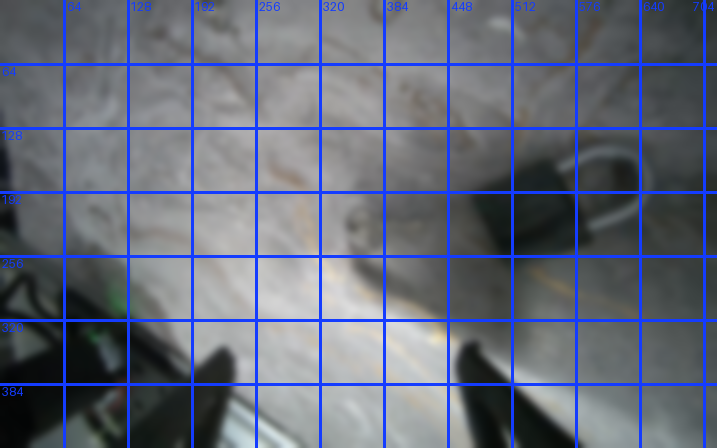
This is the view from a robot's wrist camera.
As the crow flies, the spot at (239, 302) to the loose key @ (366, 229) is one hundred twelve millimetres.
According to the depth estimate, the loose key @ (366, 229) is one hundred thirty-one millimetres from the camera.
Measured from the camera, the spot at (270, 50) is one hundred forty millimetres away.
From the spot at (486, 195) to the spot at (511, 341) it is sixty-four millimetres.
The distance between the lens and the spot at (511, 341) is one hundred eleven millimetres.
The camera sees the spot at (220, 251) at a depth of one hundred eighty millimetres.
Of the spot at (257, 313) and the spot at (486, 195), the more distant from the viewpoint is the spot at (257, 313).
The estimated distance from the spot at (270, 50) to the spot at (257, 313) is one hundred fifty-four millimetres.
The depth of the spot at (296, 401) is one hundred seventy-one millimetres.
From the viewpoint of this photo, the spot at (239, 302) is one hundred eighty millimetres away.
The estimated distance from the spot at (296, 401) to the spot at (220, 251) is one hundred ten millimetres.
